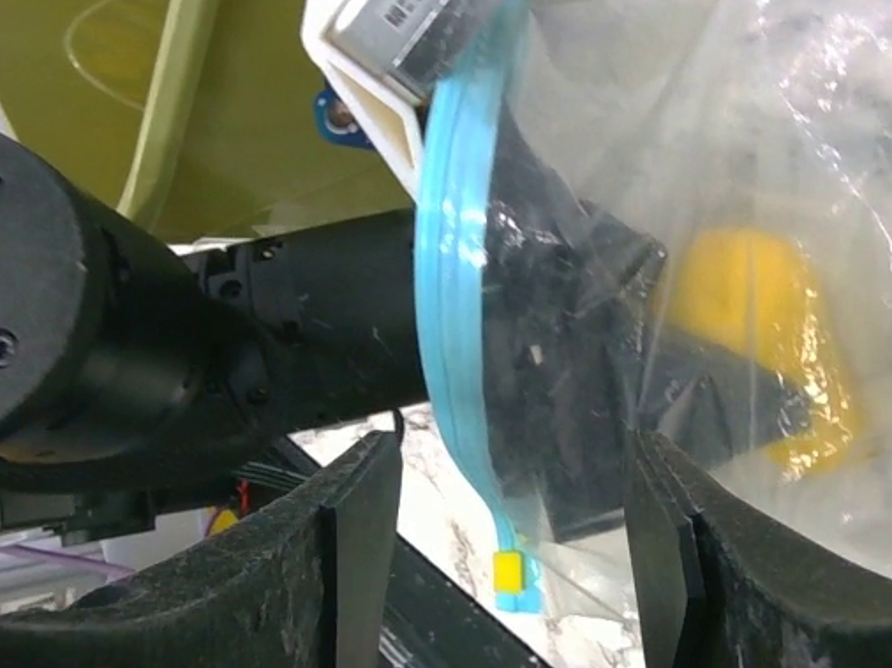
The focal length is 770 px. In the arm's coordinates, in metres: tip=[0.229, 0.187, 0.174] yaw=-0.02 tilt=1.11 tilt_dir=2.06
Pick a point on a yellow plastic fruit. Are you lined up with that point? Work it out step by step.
Yellow plastic fruit: at (743, 298)
Where the gripper would land if it went straight down: (842, 407)
Error right in the image ~ 0.016 m (measured in the arm's xy plane; from this camera angle, the point appears left of the landing spot)
Error up in the image ~ 0.030 m
Image right, in the arm's axes = (cos(yaw), sin(yaw)) = (cos(-0.02), sin(-0.02)) = (1.000, -0.020)
Image up, in the arm's axes = (-sin(yaw), cos(yaw)) = (0.020, 1.000)
Move = error right * image right + error up * image up = 0.016 * (1.000, -0.020) + 0.030 * (0.020, 1.000) = (0.017, 0.030) m
Target = tip + move = (0.229, 0.187) + (0.017, 0.030) = (0.246, 0.217) m
Length of the move = sqrt(0.017**2 + 0.030**2) = 0.034 m
Lined up (within 0.02 m)? 0.034 >= 0.02, so no
